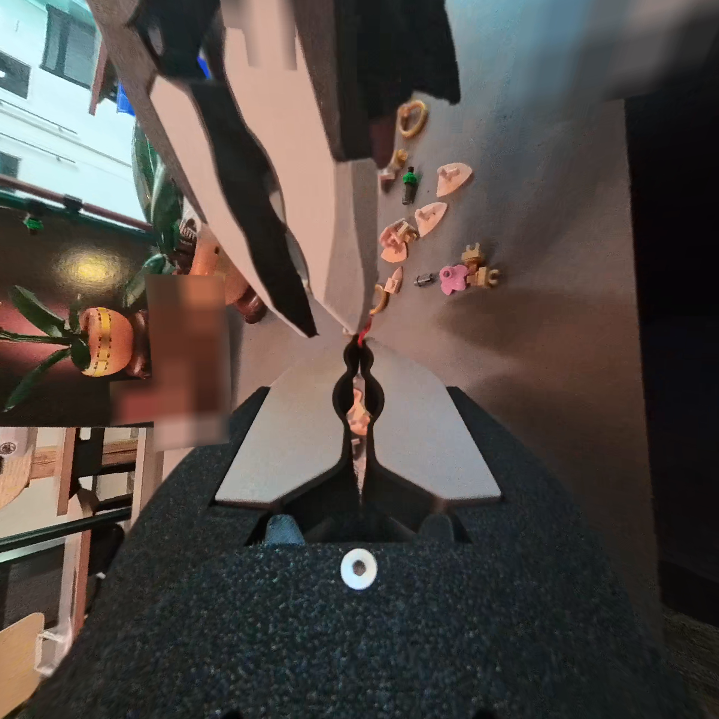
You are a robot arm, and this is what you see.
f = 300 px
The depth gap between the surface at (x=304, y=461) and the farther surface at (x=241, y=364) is twenty-four centimetres.
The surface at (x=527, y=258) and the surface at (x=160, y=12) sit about fourteen centimetres from each other.
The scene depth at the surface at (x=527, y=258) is thirteen centimetres.
